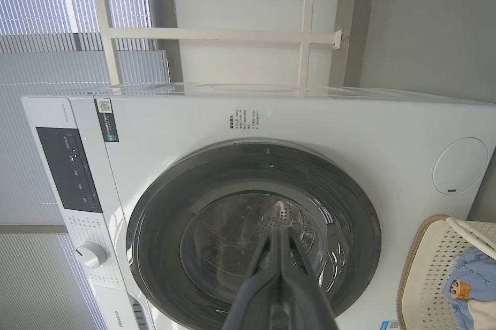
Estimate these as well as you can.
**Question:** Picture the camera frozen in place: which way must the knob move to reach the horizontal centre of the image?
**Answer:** right

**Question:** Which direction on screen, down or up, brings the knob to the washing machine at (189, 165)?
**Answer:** up

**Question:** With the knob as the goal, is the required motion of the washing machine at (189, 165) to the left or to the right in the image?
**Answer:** left

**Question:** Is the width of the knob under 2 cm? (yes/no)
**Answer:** No

